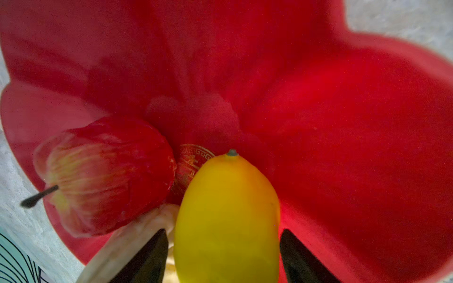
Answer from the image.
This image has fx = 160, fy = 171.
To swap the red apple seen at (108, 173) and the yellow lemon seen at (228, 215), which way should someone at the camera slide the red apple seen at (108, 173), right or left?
right
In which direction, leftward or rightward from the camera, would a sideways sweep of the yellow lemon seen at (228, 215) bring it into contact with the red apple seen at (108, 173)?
leftward
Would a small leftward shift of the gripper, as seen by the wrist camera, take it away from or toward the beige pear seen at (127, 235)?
toward
